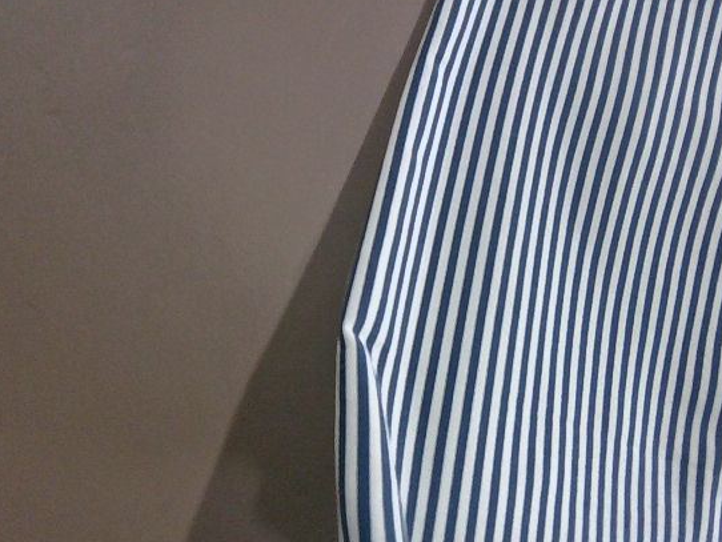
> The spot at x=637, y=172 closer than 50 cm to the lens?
yes
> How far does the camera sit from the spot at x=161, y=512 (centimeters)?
19.8 cm
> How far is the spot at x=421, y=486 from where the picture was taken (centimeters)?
20.8 cm
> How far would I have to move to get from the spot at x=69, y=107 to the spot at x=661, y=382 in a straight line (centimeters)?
23.9 cm
